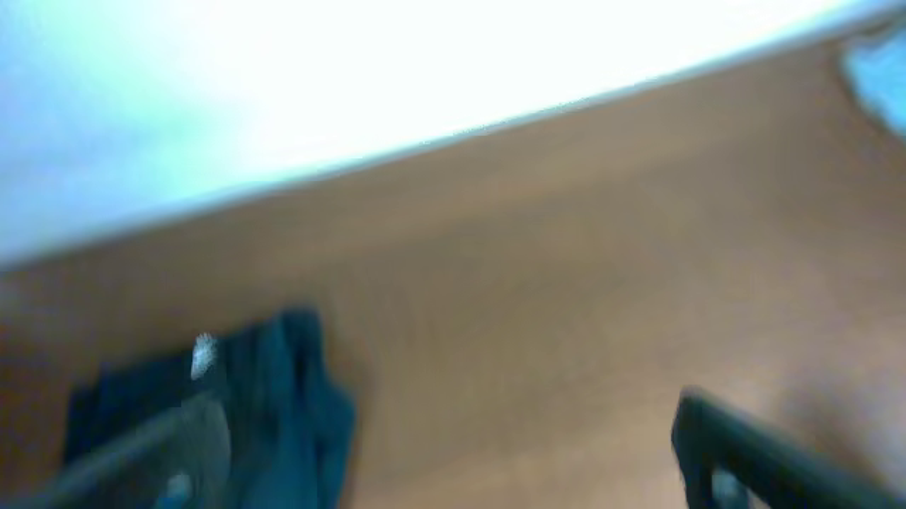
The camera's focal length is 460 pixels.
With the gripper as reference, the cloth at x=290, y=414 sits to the left.
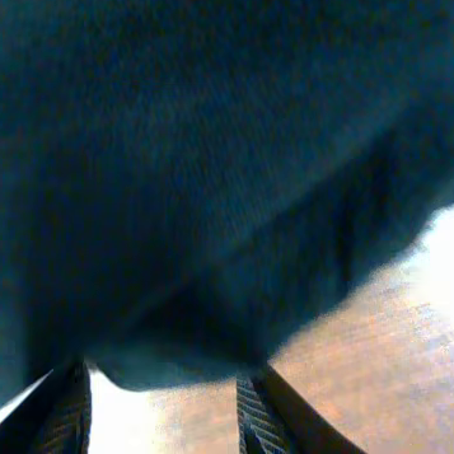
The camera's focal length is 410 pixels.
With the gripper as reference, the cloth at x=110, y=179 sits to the left.
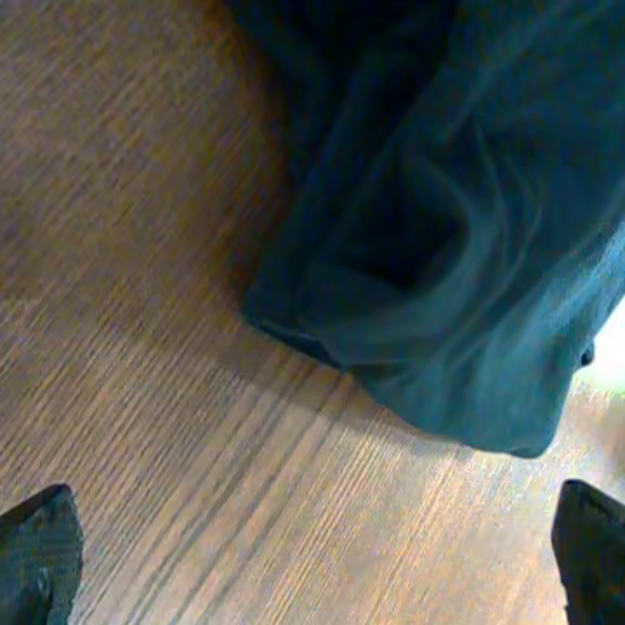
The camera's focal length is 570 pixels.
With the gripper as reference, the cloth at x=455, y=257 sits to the right.
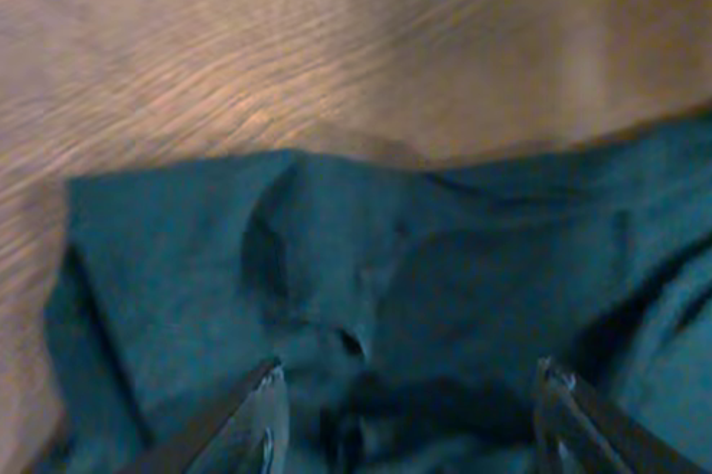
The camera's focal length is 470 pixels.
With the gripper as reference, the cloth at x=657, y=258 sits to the right.
